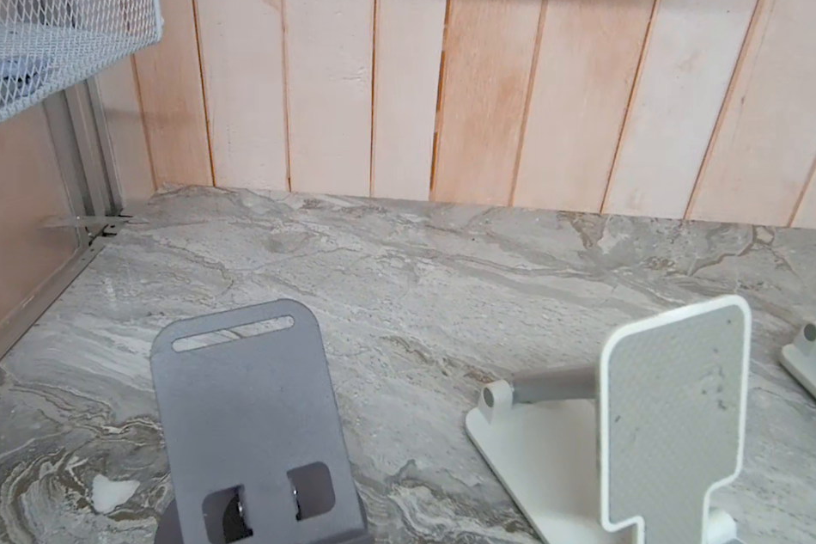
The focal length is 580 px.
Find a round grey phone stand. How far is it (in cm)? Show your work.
Pixel: (263, 528)
Edge pixels: (173, 492), (345, 451)
Size in pixels = √((345 - 173)² + (492 - 451)²) = 177 px
Physical size ≈ 5.8 cm
Distance = focal length · physical size / size in pixels = 580 · 5.8 / 177 = 19.0 cm
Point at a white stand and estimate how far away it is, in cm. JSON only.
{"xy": [612, 445], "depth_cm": 19.0}
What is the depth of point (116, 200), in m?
0.51
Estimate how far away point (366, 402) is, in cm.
30.2
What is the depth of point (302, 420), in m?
0.20
